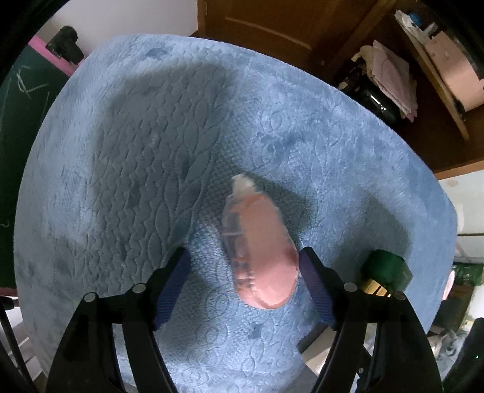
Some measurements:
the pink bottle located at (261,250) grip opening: 3.7 cm.
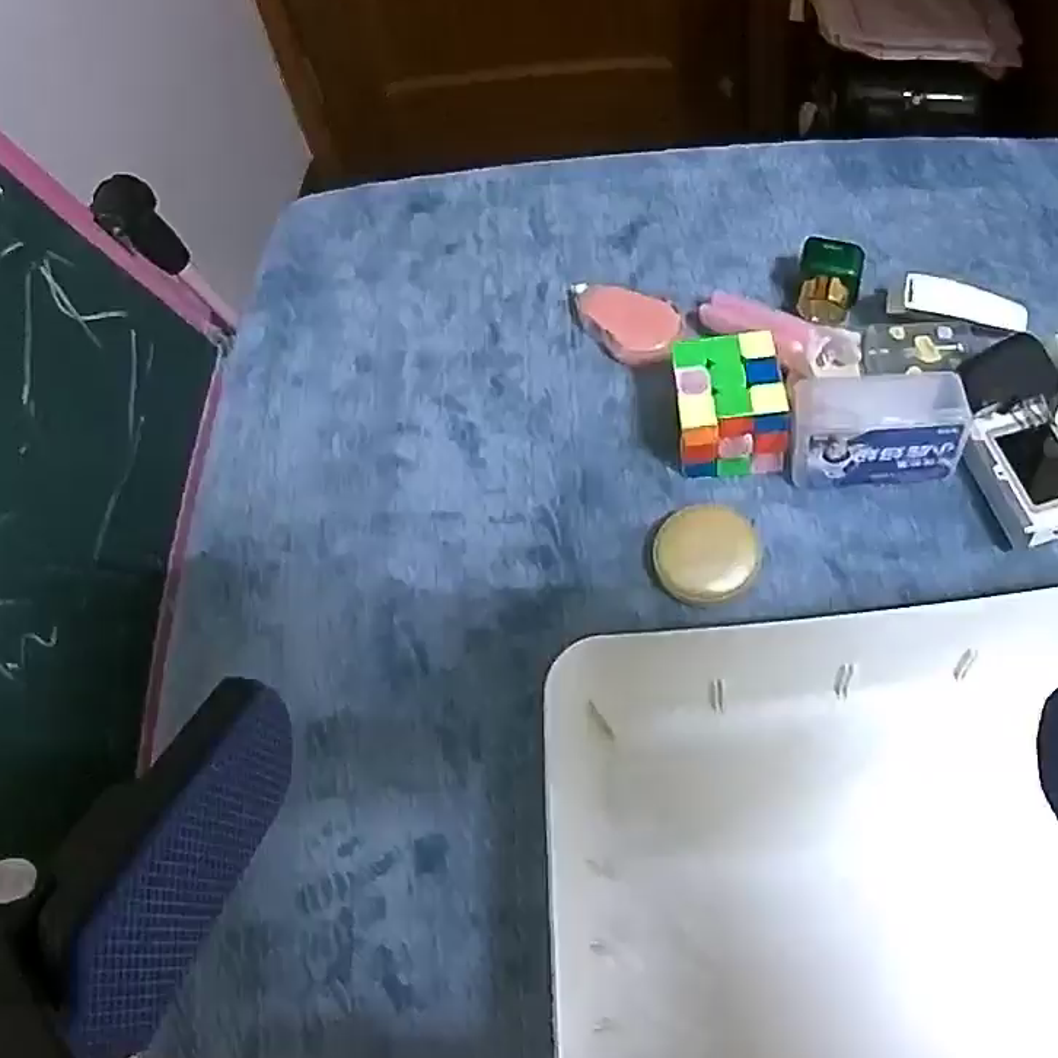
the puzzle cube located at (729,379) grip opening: 5.5 cm.
